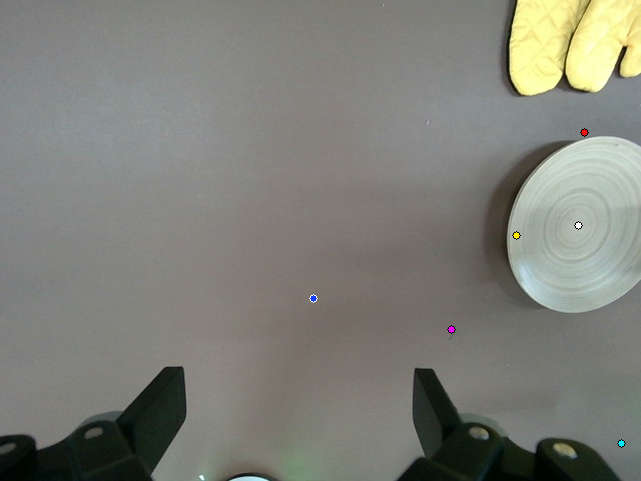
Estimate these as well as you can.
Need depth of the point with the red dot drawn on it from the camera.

65.3 cm

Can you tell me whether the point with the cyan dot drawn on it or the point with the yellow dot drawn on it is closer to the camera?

the point with the yellow dot drawn on it

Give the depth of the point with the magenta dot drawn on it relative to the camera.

69.9 cm

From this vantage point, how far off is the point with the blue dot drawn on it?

64.8 cm

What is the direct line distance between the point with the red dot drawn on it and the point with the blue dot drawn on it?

53.7 cm

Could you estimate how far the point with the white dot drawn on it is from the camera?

65.9 cm

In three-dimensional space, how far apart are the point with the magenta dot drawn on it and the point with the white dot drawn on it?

27.9 cm

